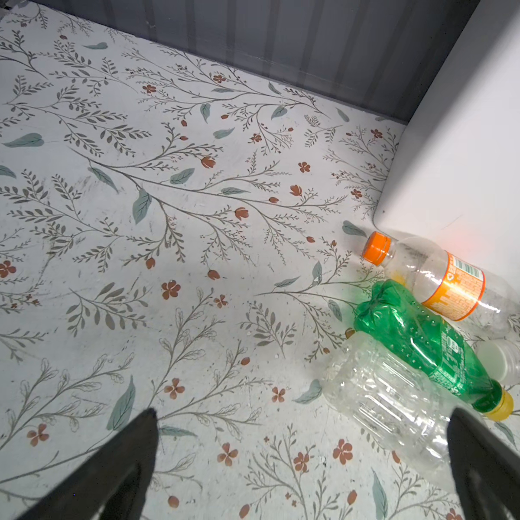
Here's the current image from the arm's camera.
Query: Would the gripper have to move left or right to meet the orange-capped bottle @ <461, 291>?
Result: I'm going with right.
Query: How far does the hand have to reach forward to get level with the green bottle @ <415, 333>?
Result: Something like 13.9cm.
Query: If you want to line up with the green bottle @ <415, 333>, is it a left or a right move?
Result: right
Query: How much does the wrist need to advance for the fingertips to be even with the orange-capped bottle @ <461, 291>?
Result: That'd be 17.3cm.
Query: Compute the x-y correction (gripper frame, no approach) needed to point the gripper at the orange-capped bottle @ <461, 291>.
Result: The gripper should go 15.5cm right and 6.1cm down.
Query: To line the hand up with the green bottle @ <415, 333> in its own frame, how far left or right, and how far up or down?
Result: It's 10.2cm right and 8.0cm down in the gripper's frame.
